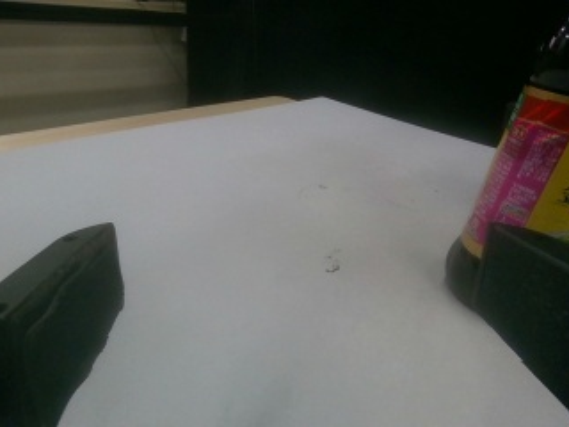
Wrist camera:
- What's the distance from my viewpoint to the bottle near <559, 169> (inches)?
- ~8.1 inches.
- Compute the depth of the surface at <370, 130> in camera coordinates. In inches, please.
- ~22.7 inches.
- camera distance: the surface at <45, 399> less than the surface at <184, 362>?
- Yes.
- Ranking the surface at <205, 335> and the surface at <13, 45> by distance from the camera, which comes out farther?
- The surface at <13, 45>.
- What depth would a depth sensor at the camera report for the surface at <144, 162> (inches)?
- ~14.4 inches.
